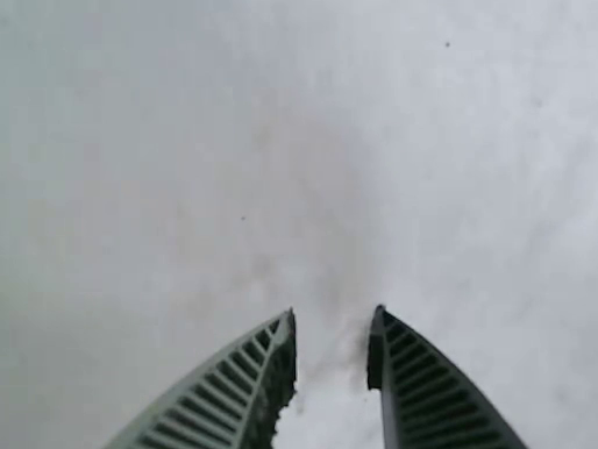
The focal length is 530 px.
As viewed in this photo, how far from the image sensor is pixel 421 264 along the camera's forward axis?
0.12 metres

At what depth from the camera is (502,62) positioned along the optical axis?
117mm

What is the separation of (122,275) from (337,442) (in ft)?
0.23

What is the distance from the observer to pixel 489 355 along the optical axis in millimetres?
129

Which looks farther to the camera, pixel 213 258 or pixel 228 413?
pixel 213 258

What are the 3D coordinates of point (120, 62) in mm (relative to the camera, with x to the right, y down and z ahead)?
(-39, -36, 118)

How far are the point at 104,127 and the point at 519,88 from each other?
94mm

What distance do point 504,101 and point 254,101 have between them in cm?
5.6

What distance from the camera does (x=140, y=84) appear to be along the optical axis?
0.12 m

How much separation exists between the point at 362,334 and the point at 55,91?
0.09 metres

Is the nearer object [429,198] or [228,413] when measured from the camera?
[228,413]

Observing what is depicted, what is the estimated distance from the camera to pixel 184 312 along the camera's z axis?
5.14 inches

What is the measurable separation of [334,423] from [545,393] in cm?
5.3

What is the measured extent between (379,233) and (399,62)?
0.128 ft

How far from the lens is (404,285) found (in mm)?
127

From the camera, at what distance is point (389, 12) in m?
0.12

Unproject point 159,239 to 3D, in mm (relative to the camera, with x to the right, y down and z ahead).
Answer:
(-33, 3, 127)

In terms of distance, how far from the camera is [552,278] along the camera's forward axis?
12.5 cm

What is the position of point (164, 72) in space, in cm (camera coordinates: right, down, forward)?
(-3.0, -3.4, 11.9)

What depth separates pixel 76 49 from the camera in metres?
0.12

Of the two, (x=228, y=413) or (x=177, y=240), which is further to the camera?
(x=177, y=240)
